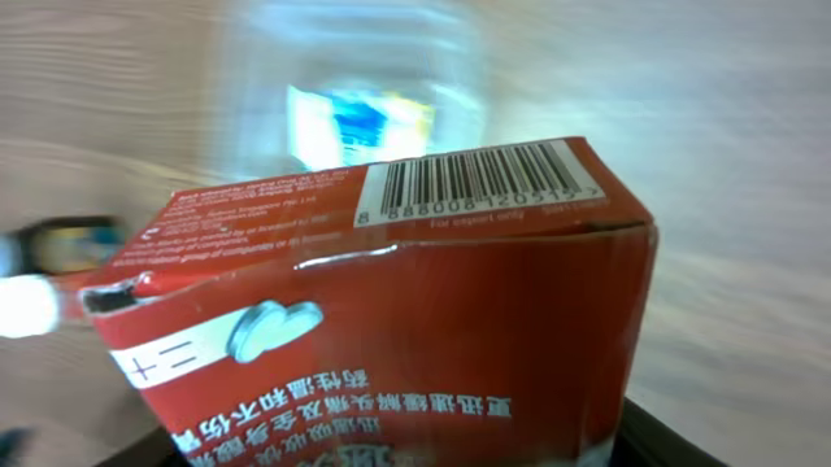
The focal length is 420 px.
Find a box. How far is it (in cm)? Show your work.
Position in the image: (368, 315)
Edges: (86, 306), (643, 301)
Span in the image = sqrt((643 - 86)^2 + (306 - 301)^2) = 557 px
True span: about 6.9 cm
Depth = focal length * true span / span in the image = 420 * 6.9 / 557 = 5.2 cm
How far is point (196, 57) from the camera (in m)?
0.354
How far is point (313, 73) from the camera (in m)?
0.325
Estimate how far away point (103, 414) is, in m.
0.416
